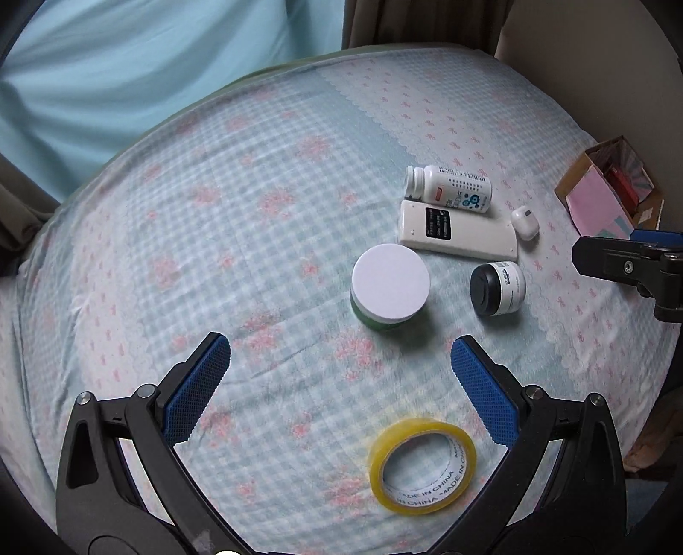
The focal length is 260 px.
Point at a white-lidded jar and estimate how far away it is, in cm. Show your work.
Pixel: (389, 278)
Endpoints: (351, 286), (430, 286)
Span in pixels = 430 - 351 = 79 px
True span ≈ 6.8 cm
Depth = focal length × true span / span in pixels = 260 × 6.8 / 79 = 22.4 cm
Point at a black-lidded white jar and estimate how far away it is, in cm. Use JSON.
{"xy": [496, 284], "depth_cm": 22.0}
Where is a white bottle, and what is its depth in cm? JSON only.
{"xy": [437, 185], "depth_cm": 27.7}
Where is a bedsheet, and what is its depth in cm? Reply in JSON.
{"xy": [235, 222], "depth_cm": 30.6}
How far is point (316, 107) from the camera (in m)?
0.396
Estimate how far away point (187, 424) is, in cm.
6.8
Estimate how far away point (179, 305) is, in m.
0.264
